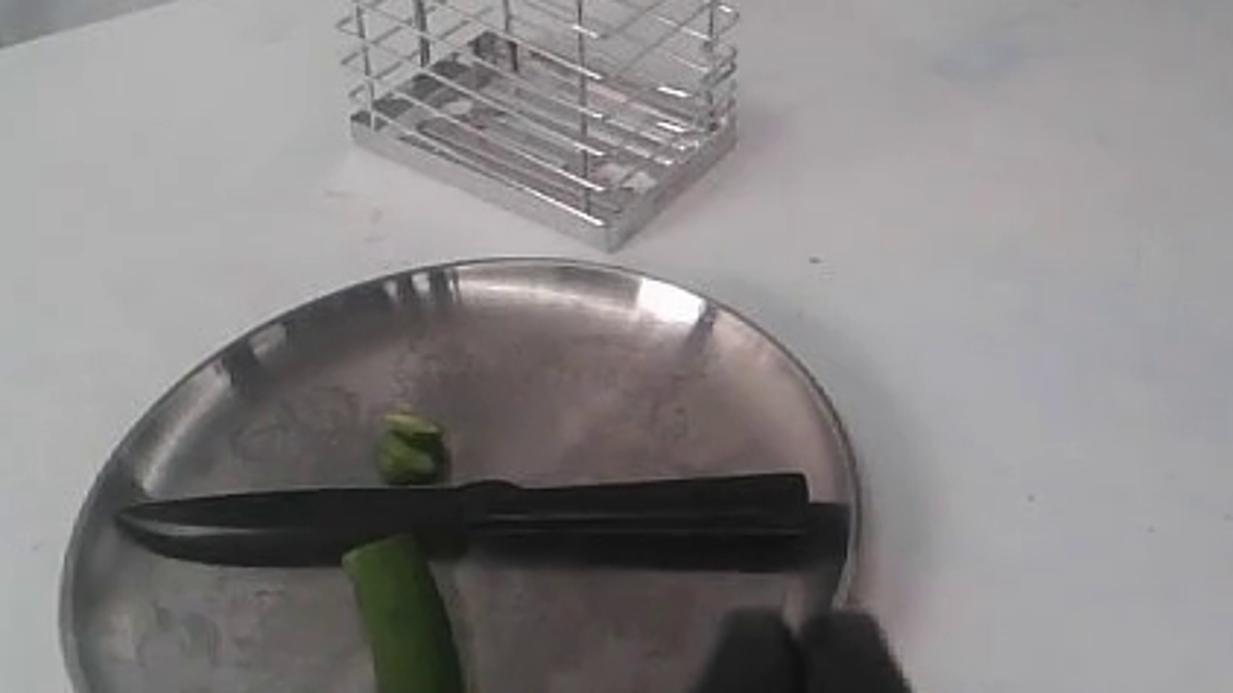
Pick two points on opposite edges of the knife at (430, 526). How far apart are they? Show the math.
Actual size ≈ 22.9 cm
Edges: (127, 533), (810, 518)
Size in the image = √((810 − 127)² + (533 − 518)²) = 683 px
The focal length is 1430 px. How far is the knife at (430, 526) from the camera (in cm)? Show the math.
Distance from the camera = focal length × actual size / size in the image = 1430 × 22.9 / 683 = 47.9 cm
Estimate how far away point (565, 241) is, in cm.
62.6
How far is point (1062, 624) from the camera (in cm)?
46.9
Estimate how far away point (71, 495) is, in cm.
51.1
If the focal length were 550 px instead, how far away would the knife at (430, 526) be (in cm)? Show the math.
Distance from the camera = focal length × actual size / size in the image = 550 × 22.9 / 683 = 18.4 cm
